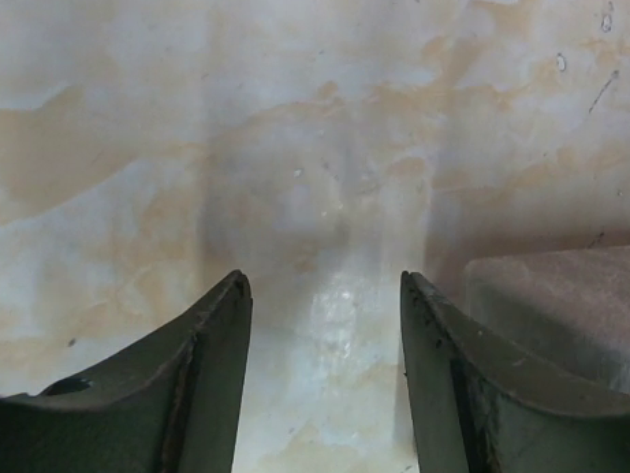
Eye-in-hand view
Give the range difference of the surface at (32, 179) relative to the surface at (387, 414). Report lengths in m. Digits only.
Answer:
-0.048
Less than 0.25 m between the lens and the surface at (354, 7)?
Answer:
yep
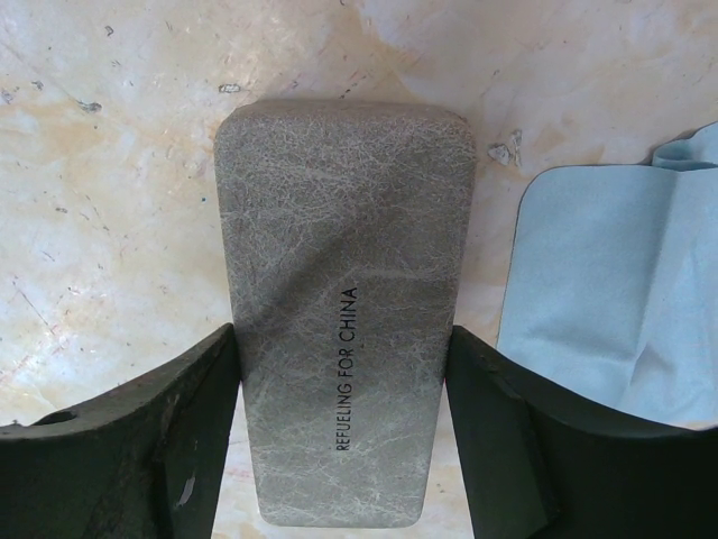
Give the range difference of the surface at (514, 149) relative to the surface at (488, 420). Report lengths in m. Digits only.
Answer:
0.039
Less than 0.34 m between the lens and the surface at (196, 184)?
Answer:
yep
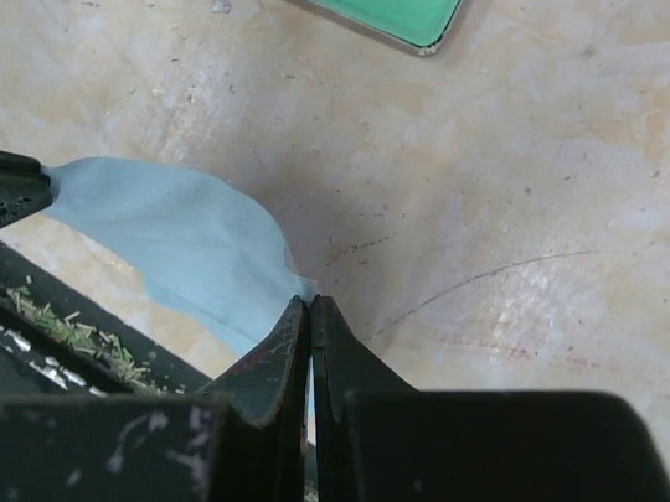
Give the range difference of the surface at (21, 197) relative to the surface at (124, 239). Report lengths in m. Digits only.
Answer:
-0.022
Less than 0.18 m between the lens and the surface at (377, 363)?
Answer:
yep
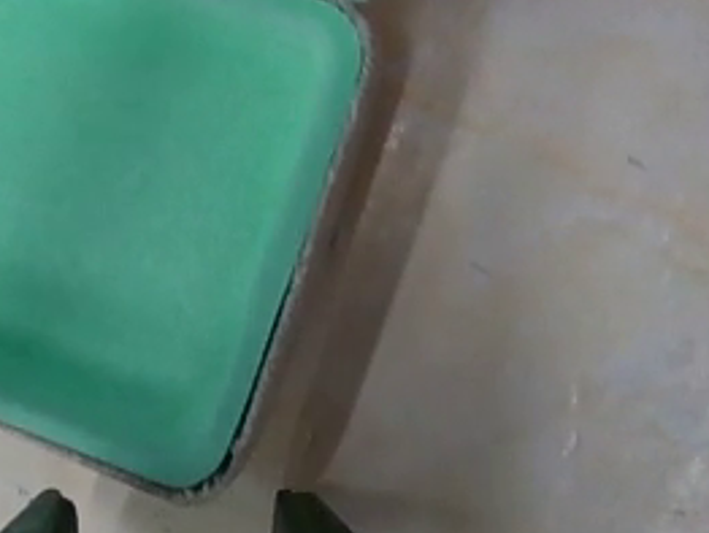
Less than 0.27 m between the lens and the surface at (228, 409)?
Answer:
yep
